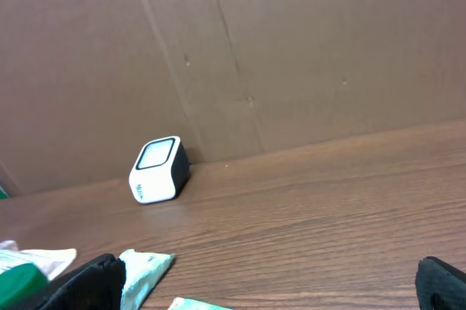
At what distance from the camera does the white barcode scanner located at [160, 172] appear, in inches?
Close to 21.6 in.

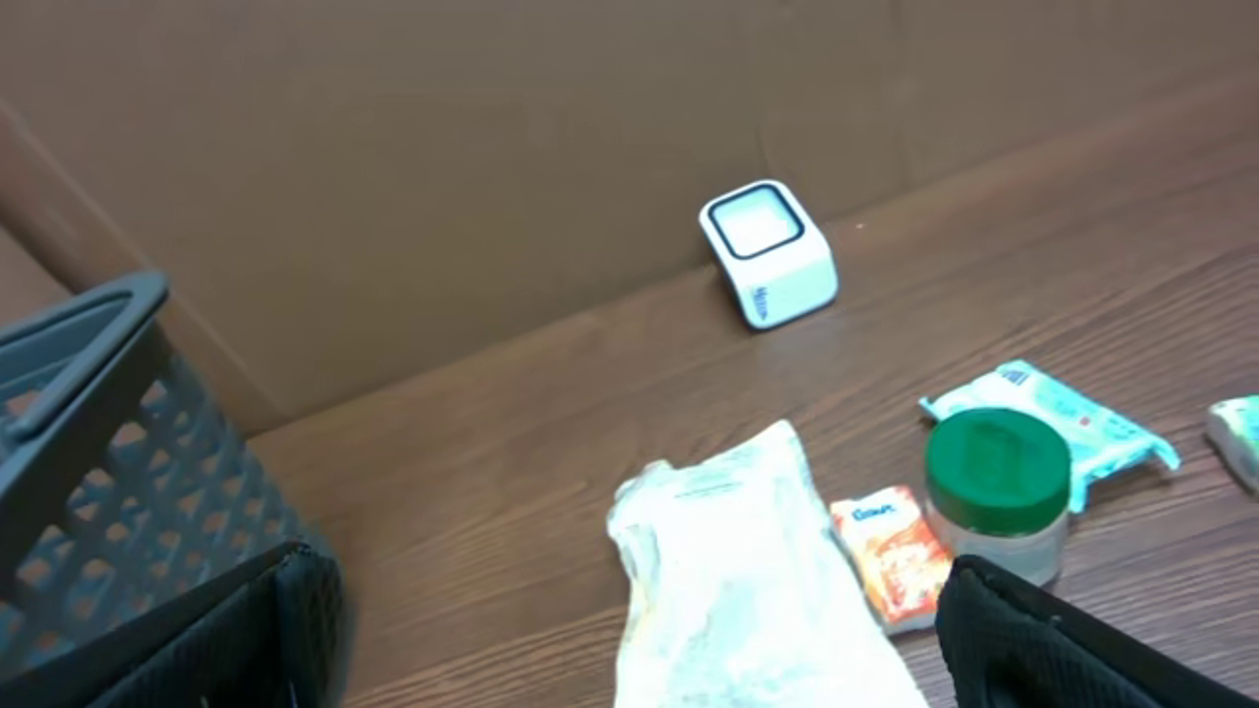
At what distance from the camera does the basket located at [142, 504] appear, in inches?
Close to 12.5 in.

